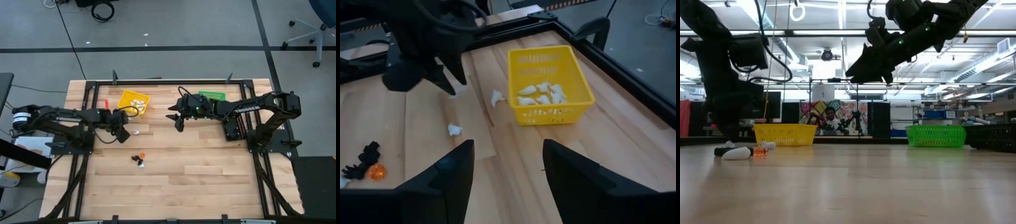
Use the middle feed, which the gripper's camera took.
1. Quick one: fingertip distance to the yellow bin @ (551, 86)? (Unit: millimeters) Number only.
281
